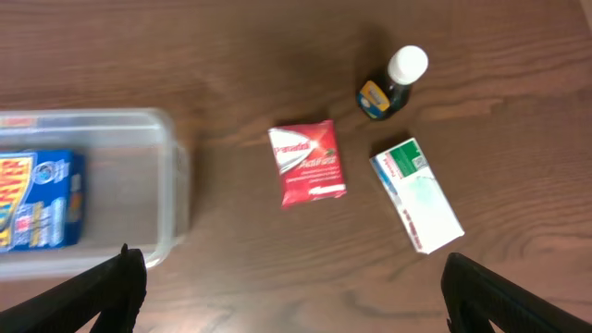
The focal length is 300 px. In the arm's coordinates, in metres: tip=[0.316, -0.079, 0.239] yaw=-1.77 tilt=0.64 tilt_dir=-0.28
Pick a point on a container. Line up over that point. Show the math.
Container: at (136, 208)
Where the gripper would land: (280, 241)
Offset right in the image ~ -0.162 m
Offset up in the image ~ 0.035 m
Image right, in the arm's axes = (cos(yaw), sin(yaw)) = (cos(-1.77), sin(-1.77)) = (-0.198, -0.980)
Image up, in the arm's axes = (-sin(yaw), cos(yaw)) = (0.980, -0.198)
Move = offset right * image right + offset up * image up = -0.162 * (-0.198, -0.980) + 0.035 * (0.980, -0.198) = (0.066, 0.152) m
Goal = tip + move = (0.316, -0.079) + (0.066, 0.152) = (0.382, 0.073) m
Distance to move = sqrt(0.066**2 + 0.152**2) = 0.166 m
Lined up before the move (within 0.02 m)? 0.166 >= 0.02, so no
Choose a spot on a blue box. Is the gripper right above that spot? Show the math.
Blue box: at (42, 174)
Where the gripper would land: (280, 241)
Offset right in the image ~ -0.244 m
Offset up in the image ~ 0.066 m
Image right, in the arm's axes = (cos(yaw), sin(yaw)) = (cos(-1.77), sin(-1.77)) = (-0.198, -0.980)
Image up, in the arm's axes = (-sin(yaw), cos(yaw)) = (0.980, -0.198)
Move = offset right * image right + offset up * image up = -0.244 * (-0.198, -0.980) + 0.066 * (0.980, -0.198) = (0.113, 0.226) m
Goal = tip + move = (0.316, -0.079) + (0.113, 0.226) = (0.429, 0.147) m
Distance to move = sqrt(0.113**2 + 0.226**2) = 0.253 m
Lined up (within 0.02 m)? 0.253 >= 0.02, so no
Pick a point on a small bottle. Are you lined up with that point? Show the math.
Small bottle: at (385, 92)
Where the gripper would land: (280, 241)
Offset right in the image ~ 0.104 m
Offset up in the image ~ 0.153 m
Image right, in the arm's axes = (cos(yaw), sin(yaw)) = (cos(-1.77), sin(-1.77)) = (-0.198, -0.980)
Image up, in the arm's axes = (-sin(yaw), cos(yaw)) = (0.980, -0.198)
Move = offset right * image right + offset up * image up = 0.104 * (-0.198, -0.980) + 0.153 * (0.980, -0.198) = (0.129, -0.132) m
Goal = tip + move = (0.316, -0.079) + (0.129, -0.132) = (0.445, -0.211) m
Distance to move = sqrt(0.129**2 + (-0.132)**2) = 0.185 m
Lined up (within 0.02 m)? 0.185 >= 0.02, so no
